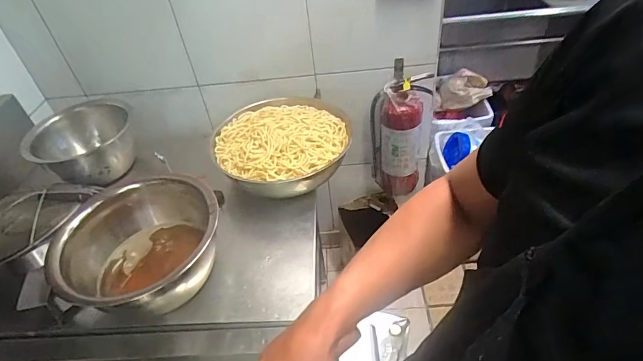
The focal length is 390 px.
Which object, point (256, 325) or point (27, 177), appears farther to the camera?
point (27, 177)

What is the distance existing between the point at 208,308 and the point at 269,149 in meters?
0.379

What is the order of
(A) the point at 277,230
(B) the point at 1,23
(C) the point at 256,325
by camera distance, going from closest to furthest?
(C) the point at 256,325 → (A) the point at 277,230 → (B) the point at 1,23

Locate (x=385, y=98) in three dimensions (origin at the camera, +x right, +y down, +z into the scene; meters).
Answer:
(0.200, -0.256, 1.224)

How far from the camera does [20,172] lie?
0.967 m

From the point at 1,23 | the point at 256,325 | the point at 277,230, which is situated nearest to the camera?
the point at 256,325

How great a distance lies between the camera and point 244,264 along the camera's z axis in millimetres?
851

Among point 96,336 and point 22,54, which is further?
point 22,54

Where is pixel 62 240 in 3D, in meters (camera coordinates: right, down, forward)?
(-0.466, 0.108, 0.704)

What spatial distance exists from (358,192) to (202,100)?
2.261 feet

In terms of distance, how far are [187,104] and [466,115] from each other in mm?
1133

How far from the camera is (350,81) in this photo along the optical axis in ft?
4.281

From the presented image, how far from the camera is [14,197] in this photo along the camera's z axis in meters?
0.901

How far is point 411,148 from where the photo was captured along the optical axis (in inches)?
52.22

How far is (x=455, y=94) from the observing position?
1691mm

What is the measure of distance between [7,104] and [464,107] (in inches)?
63.62

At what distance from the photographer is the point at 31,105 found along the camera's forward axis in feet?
4.378

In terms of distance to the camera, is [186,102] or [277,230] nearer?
[277,230]

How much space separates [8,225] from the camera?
0.883 metres

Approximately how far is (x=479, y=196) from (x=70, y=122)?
1.114 metres

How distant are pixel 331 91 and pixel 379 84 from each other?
173 millimetres

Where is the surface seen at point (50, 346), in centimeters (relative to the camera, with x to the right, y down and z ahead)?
(-53.4, 32.7, 77.2)

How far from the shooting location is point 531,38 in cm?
181.5
